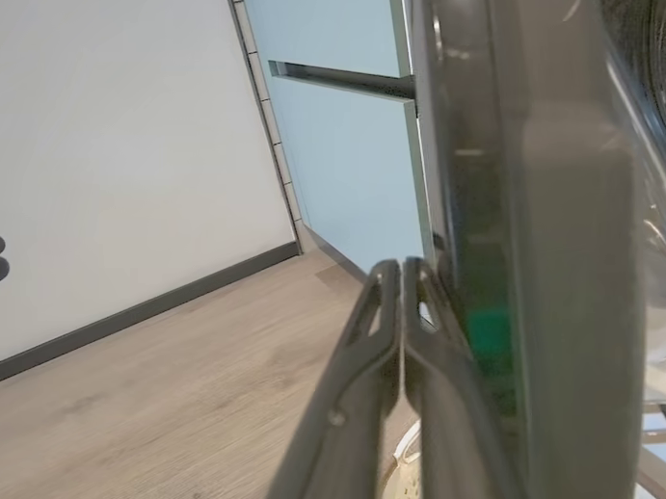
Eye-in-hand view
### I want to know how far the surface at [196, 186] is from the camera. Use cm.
Close to 116.2 cm.

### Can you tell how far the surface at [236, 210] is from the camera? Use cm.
It's roughly 123.0 cm from the lens.

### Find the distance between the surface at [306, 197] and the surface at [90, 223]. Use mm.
roughly 467 mm

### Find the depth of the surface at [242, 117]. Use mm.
1138 mm or so.

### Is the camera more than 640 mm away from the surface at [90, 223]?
Yes.

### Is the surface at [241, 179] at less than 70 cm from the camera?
No.

